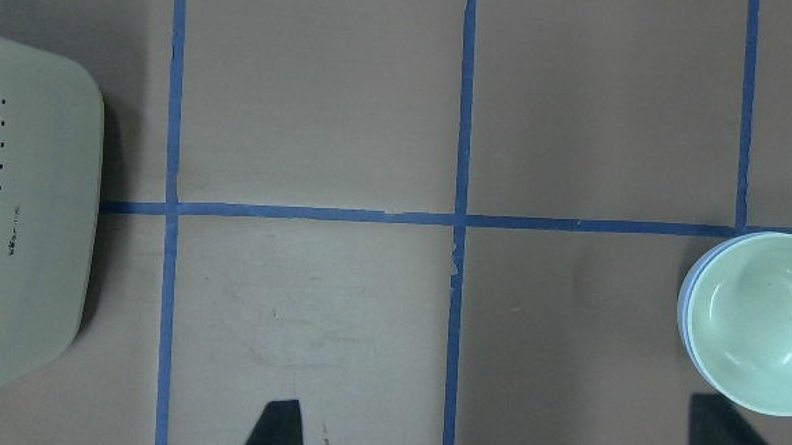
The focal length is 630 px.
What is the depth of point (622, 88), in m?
0.540
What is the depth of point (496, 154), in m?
0.537
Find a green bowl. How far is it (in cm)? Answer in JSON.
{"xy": [777, 325], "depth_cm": 53.1}
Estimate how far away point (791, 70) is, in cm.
54.5
